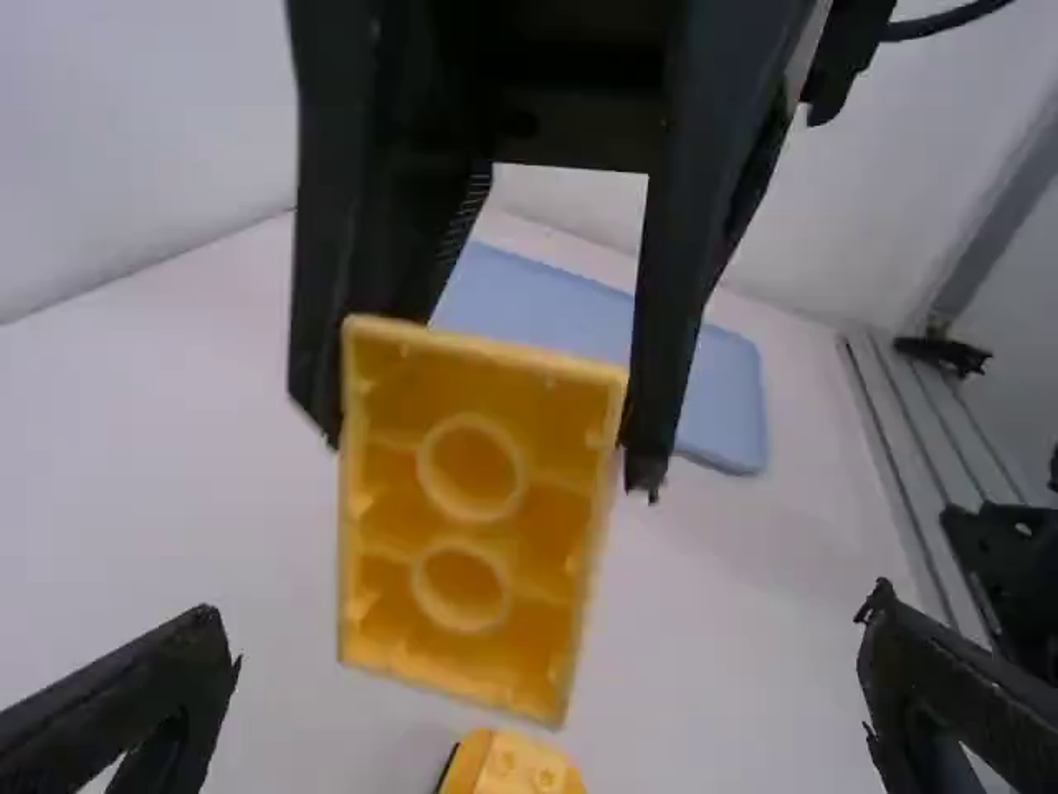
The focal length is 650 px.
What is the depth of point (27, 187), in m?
0.45
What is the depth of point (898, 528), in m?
0.53
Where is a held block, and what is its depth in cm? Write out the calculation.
Pixel: (470, 515)
Edges: (339, 499), (601, 548)
Span in pixels = sqrt((601 - 339)^2 + (548 - 499)^2) = 267 px
Actual span: about 3.3 cm
Distance = focal length * actual span / span in pixels = 650 * 3.3 / 267 = 8.0 cm
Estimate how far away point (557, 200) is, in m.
0.90
